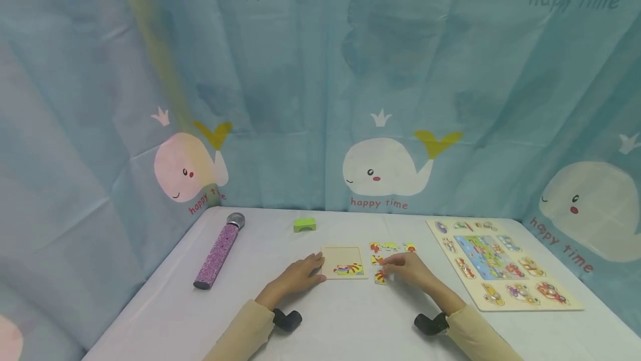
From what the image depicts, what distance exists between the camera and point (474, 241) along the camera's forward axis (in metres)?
0.653

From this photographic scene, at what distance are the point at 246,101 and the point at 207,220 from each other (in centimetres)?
41.2

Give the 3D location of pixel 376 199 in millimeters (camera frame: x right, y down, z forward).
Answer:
(158, 67, 738)

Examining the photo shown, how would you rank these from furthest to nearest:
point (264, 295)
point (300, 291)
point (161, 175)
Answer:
point (161, 175) > point (300, 291) > point (264, 295)

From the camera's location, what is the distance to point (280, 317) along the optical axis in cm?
42.4

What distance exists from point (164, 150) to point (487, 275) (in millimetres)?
852

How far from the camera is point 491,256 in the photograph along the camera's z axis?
1.984 ft

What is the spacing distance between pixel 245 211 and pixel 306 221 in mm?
221

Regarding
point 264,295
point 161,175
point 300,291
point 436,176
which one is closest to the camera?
point 264,295

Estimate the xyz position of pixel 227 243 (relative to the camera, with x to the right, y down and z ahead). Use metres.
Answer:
(-0.252, 0.177, 0.592)

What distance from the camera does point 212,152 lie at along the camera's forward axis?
65.0 centimetres

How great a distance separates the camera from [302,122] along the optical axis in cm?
60.4

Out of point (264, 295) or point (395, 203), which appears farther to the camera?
point (395, 203)

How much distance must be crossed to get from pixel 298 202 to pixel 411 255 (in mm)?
382

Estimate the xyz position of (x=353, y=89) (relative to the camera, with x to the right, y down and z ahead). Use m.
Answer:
(0.064, -0.242, 0.556)

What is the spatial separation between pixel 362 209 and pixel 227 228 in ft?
1.331

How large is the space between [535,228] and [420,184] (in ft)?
1.210

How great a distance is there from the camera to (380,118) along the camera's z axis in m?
0.589

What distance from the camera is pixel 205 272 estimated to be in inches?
19.98

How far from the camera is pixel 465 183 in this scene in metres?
0.687

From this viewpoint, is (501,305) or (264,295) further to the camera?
(501,305)

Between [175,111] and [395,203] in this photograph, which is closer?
[175,111]

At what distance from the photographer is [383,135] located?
24.13 inches
